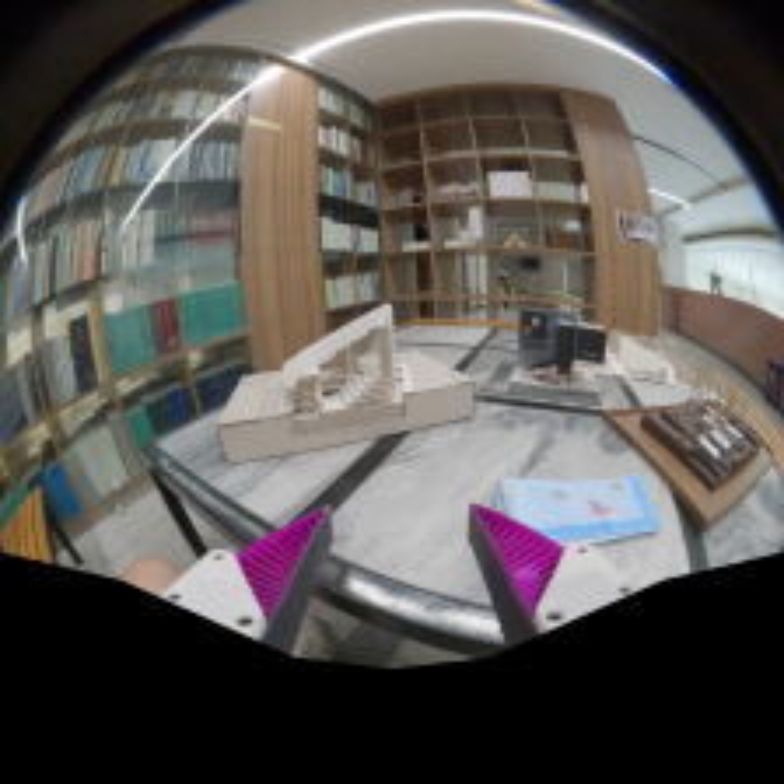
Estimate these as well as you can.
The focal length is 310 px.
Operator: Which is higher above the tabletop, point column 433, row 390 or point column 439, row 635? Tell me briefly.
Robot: It's point column 433, row 390.
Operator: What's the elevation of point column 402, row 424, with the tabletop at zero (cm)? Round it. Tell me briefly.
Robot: Its height is 2 centimeters.
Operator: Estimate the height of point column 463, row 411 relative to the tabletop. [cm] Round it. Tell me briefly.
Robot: Its height is 2 centimeters.
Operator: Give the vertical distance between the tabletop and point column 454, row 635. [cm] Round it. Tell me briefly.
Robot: Its height is 0 centimeters.
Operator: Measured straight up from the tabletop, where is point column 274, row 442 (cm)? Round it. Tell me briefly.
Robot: Its height is 3 centimeters.
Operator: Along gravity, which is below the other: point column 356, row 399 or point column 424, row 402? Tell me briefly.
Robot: Point column 424, row 402 is lower.
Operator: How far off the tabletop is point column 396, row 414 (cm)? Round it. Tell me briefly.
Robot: It's 4 centimeters up.
